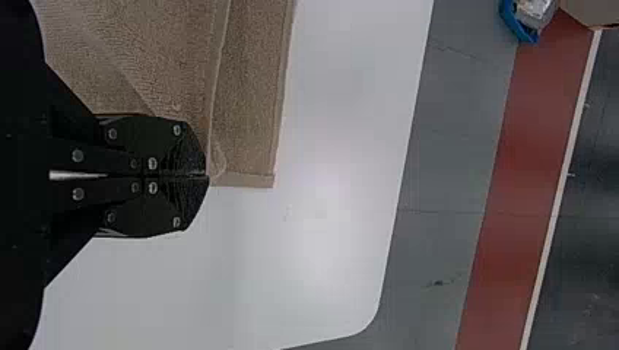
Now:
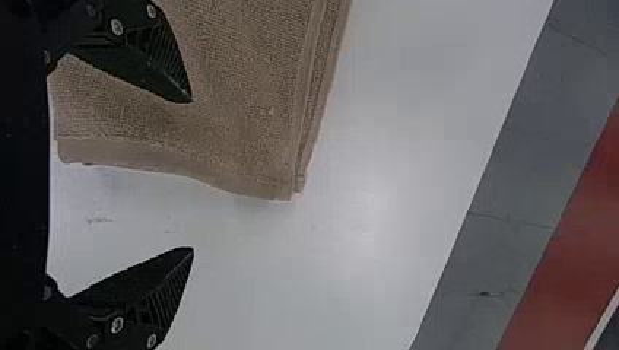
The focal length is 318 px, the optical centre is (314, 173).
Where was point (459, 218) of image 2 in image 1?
[394, 193]
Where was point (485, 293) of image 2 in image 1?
[439, 283]
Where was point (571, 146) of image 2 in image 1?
[483, 141]
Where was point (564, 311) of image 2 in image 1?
[505, 286]
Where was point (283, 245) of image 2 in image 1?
[263, 230]
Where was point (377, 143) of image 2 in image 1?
[324, 140]
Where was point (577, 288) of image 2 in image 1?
[511, 263]
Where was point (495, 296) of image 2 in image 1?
[448, 284]
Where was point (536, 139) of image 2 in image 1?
[454, 138]
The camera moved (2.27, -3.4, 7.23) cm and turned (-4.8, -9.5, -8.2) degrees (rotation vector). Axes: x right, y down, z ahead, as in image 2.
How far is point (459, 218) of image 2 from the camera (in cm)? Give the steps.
Same point in image 1: (394, 193)
Lens distortion: small
With the camera's turn undone = (394, 193) rotated by (4.8, 9.5, 8.2) degrees = (451, 182)
Shift in y = 182 - 218 = -36 px
Pixels from centre = 182 - 173 = 9 px
Depth = (focal length * move down - pixels from centre * move ahead) / shift = (318 * (-3.4) - 9 * 7.23) / (-36) = (-1081.2 - 65.07) / (-36) = -1146.27 / (-36) = 31.8 cm
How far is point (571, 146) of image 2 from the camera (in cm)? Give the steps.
Same point in image 1: (483, 141)
Lens distortion: small
With the camera's turn undone = (483, 141) rotated by (4.8, 9.5, 8.2) degrees = (565, 140)
Shift in x = 565 - 571 = -6 px, too small to triangulate
Depth by eye ~ 149.3 cm
